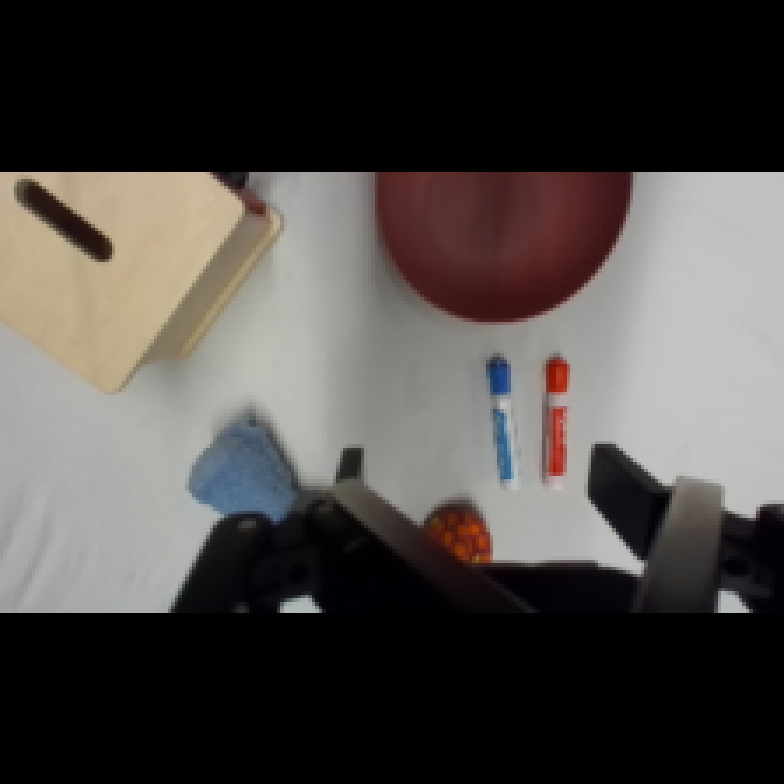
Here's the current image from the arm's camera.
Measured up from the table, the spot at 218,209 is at 10.6 cm.
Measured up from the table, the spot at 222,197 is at 10.6 cm.
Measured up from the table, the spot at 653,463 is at 0.0 cm.
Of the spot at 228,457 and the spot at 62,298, the spot at 228,457 is lower.
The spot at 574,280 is 5.0 cm above the table.
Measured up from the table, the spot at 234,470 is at 6.4 cm.
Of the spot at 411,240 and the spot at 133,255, the spot at 133,255 is higher.
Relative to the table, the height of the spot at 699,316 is 0.0 cm.
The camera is 37.3 cm above the table.
